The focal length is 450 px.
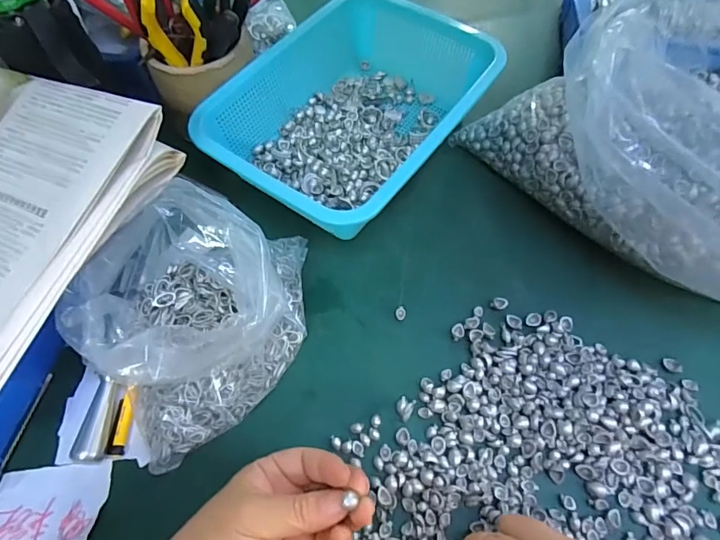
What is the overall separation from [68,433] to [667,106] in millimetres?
533

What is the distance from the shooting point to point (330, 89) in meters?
0.498

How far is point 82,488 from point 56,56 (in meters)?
0.313

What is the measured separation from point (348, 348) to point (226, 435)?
11.0 cm

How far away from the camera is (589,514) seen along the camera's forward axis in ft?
0.996

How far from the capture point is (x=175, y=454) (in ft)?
1.068

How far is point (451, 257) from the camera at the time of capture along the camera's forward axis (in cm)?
40.6

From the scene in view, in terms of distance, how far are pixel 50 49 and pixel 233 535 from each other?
0.352 m

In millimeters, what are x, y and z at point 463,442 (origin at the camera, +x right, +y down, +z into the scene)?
(74, 124, 326)

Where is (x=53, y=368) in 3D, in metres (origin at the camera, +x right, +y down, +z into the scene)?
(-0.242, 0.078, 0.359)

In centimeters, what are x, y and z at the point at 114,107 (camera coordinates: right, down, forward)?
(-17.3, -11.4, 31.9)

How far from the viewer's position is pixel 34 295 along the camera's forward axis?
273 millimetres

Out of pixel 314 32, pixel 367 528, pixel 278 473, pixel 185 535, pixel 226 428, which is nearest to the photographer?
pixel 185 535

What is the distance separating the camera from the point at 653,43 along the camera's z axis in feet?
1.140

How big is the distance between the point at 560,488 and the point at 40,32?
0.488m

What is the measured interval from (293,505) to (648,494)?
9.42 inches

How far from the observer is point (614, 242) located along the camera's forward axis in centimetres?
36.6

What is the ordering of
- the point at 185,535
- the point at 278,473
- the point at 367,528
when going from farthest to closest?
1. the point at 367,528
2. the point at 278,473
3. the point at 185,535

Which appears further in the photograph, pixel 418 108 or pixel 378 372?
pixel 418 108

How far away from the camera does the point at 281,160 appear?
17.72 inches

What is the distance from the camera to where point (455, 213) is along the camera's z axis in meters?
0.428

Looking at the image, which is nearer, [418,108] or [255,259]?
[255,259]
